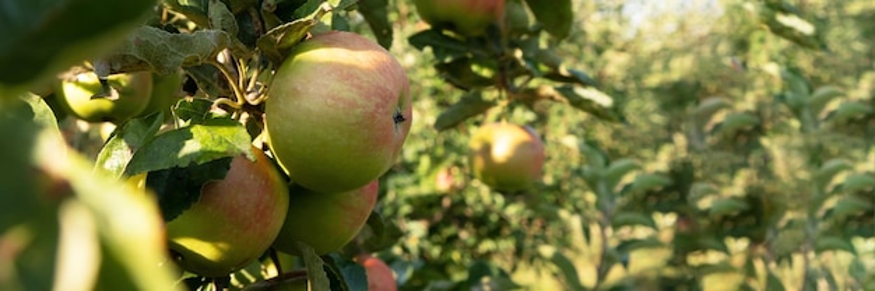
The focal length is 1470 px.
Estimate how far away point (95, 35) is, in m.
0.41
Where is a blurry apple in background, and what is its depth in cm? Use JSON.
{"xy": [102, 104], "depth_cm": 97.4}
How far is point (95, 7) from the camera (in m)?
0.41
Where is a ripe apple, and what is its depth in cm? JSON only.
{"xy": [337, 112], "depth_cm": 75.4}
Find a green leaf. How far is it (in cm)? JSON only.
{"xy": [167, 49], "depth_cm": 73.1}
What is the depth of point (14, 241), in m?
0.41
